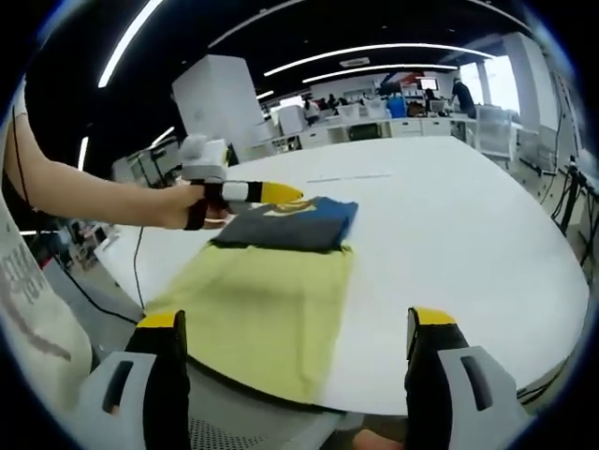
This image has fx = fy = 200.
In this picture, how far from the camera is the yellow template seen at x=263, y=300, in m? 0.272
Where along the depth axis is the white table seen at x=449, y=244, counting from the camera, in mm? 246
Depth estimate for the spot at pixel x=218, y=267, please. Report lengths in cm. 37.1
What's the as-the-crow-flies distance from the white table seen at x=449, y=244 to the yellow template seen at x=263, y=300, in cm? 30.4
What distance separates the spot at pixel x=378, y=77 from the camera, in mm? 5298
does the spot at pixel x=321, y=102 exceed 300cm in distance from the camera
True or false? True.
